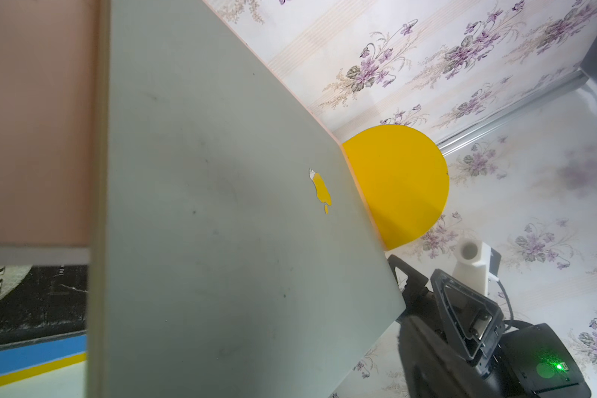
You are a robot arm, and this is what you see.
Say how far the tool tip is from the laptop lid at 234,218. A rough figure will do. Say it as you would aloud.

five centimetres

